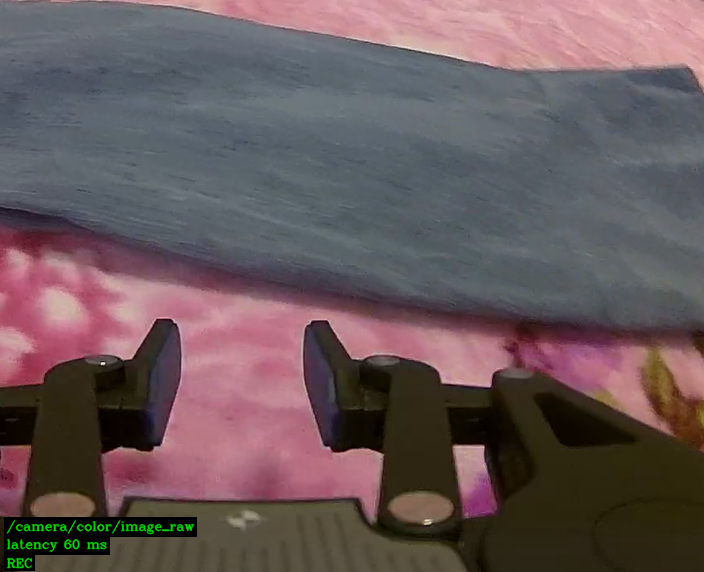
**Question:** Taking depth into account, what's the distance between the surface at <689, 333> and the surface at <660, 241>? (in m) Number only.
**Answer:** 0.053

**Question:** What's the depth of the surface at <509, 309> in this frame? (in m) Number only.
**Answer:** 0.253

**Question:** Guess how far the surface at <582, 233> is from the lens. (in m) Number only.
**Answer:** 0.299

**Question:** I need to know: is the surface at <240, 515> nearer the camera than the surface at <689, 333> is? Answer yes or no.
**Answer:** Yes

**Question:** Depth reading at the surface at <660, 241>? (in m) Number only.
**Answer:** 0.310

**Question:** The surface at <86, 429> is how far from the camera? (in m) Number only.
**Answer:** 0.078

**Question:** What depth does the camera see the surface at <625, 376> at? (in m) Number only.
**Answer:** 0.264

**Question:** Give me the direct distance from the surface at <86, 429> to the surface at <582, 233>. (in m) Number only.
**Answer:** 0.274

